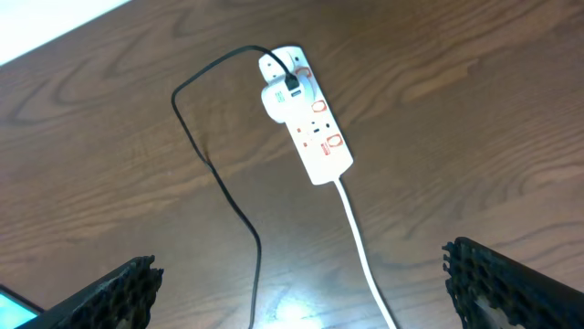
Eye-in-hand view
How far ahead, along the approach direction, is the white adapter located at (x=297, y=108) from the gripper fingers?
12.5 in
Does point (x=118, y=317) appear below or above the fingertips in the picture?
below
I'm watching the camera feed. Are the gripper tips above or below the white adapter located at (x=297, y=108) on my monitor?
below
